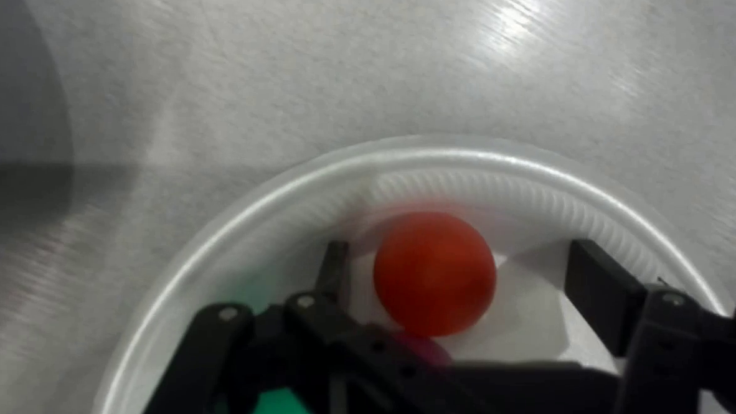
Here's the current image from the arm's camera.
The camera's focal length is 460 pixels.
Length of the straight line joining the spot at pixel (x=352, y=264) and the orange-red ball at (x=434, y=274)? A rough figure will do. about 3 centimetres
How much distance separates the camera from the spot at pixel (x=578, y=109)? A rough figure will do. about 17 centimetres
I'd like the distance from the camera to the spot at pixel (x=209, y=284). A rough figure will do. about 14 centimetres
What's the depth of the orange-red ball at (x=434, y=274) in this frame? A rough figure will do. about 15 centimetres
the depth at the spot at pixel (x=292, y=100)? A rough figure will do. about 16 centimetres
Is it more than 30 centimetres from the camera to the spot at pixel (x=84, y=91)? no
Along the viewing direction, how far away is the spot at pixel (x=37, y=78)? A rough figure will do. about 15 centimetres
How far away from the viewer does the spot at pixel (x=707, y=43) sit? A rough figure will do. about 17 centimetres
